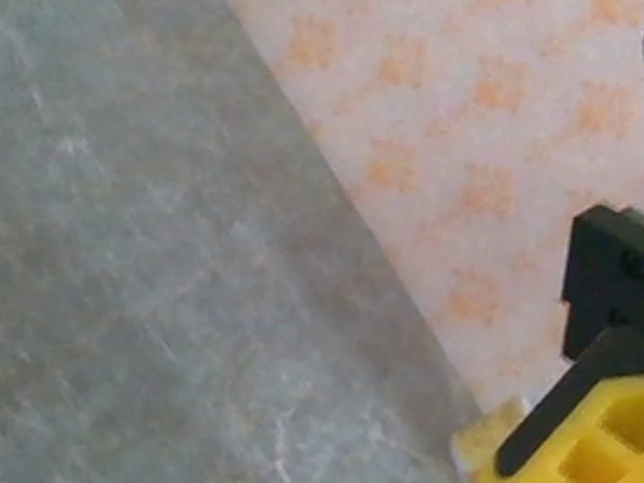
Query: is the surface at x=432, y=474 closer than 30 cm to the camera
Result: no
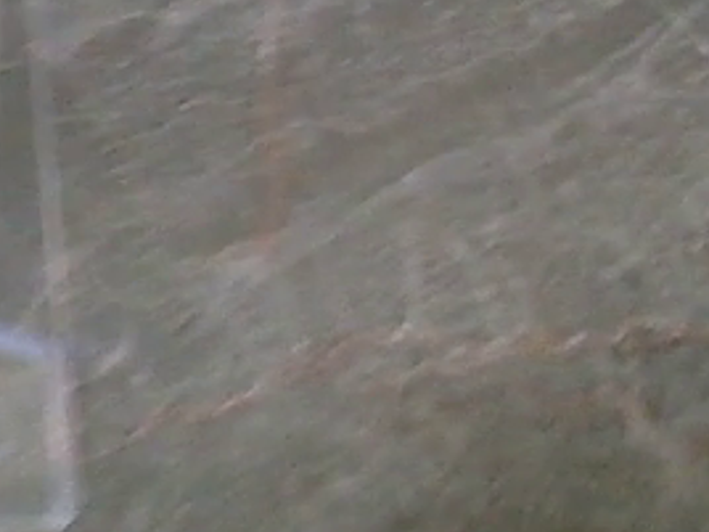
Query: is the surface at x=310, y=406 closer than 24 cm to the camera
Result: yes
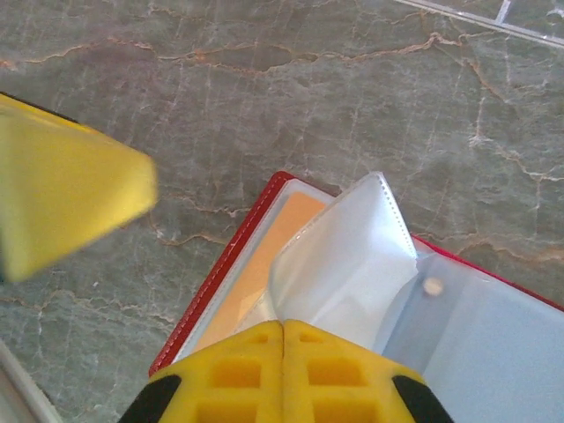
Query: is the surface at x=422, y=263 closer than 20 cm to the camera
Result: yes
